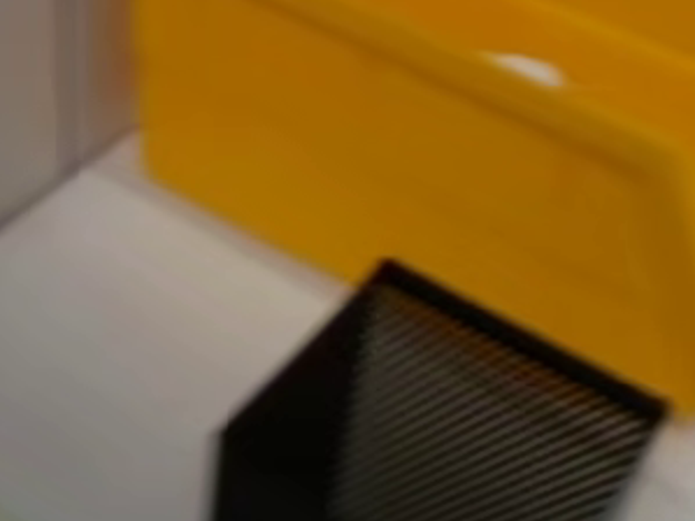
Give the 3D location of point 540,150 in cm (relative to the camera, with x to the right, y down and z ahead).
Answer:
(5.3, -3.1, 39.6)

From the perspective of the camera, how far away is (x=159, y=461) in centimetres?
42.1

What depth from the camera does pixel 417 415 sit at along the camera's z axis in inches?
14.17

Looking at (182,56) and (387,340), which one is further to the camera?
(182,56)

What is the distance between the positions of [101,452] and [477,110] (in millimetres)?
149

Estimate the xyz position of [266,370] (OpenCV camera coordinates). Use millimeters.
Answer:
(-26, 35, 453)

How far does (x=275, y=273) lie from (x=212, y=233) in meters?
0.03

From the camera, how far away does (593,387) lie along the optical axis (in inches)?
12.78

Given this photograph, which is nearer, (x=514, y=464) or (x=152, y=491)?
(x=514, y=464)

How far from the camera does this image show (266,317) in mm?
469

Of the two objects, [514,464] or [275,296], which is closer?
[514,464]

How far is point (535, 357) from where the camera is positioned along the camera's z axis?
1.081 feet

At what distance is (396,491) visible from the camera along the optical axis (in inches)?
15.06

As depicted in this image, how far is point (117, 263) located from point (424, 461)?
0.15 m

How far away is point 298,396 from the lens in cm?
32.3

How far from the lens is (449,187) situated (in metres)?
0.42

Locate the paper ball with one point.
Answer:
[524, 68]

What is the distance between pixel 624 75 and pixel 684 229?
149 millimetres
